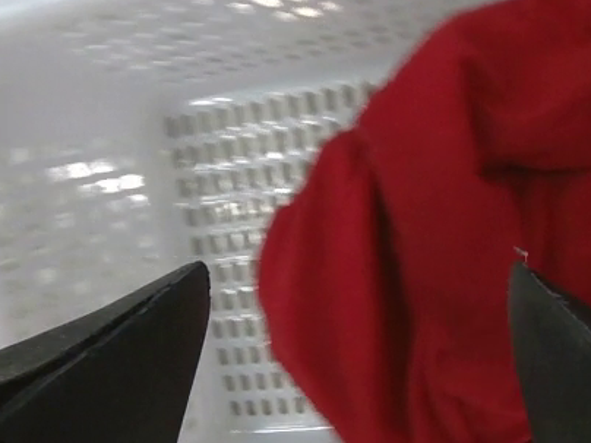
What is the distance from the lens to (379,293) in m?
0.20

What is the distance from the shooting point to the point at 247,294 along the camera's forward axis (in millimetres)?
323

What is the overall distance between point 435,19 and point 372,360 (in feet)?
0.44

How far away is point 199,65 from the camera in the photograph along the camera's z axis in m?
0.27

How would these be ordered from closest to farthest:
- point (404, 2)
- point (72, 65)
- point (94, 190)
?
point (404, 2) < point (72, 65) < point (94, 190)

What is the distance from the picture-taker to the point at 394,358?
198 mm

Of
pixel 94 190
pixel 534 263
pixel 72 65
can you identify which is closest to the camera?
pixel 534 263

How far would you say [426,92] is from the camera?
0.579ft

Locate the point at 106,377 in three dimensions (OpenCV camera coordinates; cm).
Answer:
(-3.1, 2.6, 10.1)

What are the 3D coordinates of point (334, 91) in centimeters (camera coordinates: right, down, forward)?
(1.9, -6.4, 28.4)

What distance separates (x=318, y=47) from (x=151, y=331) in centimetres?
17.2

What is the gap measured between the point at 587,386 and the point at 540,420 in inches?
1.21

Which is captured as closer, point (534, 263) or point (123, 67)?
point (534, 263)

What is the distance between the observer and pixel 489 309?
0.17 meters

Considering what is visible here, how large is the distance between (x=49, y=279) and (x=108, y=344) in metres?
0.17

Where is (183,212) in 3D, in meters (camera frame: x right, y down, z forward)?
(-0.060, -0.005, 0.325)

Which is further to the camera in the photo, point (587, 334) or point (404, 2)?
point (404, 2)

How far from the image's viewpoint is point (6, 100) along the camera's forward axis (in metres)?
0.24

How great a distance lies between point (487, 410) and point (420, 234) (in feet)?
0.20

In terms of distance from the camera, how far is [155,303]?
0.12 meters

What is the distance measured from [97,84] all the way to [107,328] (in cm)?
18.5

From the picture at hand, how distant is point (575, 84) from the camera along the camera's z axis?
16.9cm
